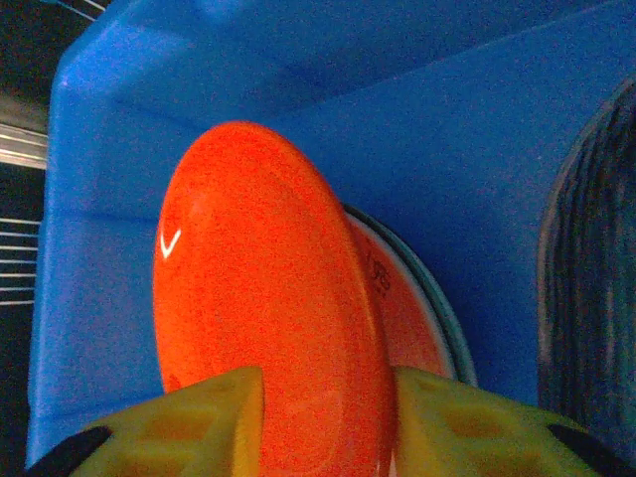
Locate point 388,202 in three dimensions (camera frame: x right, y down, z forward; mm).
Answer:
(29, -17, 166)

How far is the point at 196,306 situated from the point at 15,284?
19.97 inches

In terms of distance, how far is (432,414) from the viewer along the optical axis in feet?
0.218

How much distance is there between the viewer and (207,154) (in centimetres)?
13.4

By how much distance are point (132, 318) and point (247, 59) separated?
0.140 meters

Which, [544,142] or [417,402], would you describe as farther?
[544,142]

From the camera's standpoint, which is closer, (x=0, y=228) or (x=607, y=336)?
(x=607, y=336)

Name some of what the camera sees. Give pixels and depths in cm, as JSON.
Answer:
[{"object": "orange-red plate", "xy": [269, 299], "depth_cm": 13.2}, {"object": "plastic bin", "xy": [447, 149], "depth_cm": 15.0}]

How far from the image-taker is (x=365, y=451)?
3.30 inches

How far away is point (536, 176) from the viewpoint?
0.424 ft

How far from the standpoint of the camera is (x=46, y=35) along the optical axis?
0.318 metres

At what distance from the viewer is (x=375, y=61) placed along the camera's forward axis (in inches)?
6.05

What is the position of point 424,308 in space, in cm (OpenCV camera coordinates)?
(2.9, 1.8, 10.7)

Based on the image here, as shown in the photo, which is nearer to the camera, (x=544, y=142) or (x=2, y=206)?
(x=544, y=142)

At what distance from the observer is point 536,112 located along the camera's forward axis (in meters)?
0.130

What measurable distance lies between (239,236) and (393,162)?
72 millimetres

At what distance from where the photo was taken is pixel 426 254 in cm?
15.3

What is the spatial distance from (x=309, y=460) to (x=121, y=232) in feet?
0.479
